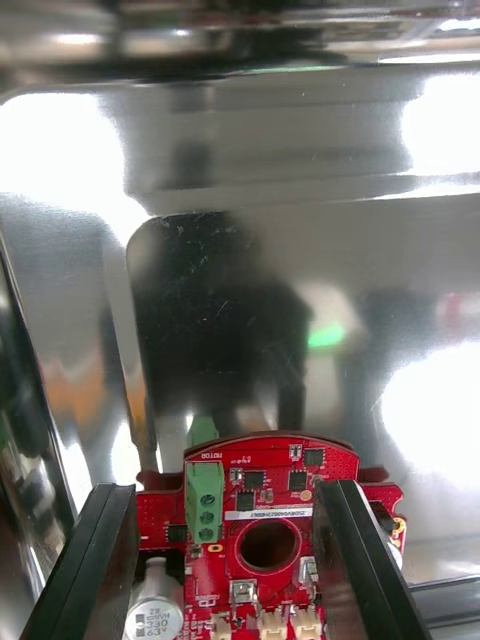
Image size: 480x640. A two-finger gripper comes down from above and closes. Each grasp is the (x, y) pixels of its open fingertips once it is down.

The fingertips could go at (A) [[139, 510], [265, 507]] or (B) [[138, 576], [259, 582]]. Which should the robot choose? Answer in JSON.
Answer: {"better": "A", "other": "misses"}

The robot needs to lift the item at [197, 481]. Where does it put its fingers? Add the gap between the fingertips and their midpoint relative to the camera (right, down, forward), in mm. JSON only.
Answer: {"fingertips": [[148, 498], [258, 491]], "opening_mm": 32, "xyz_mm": [-8, 53, 112]}

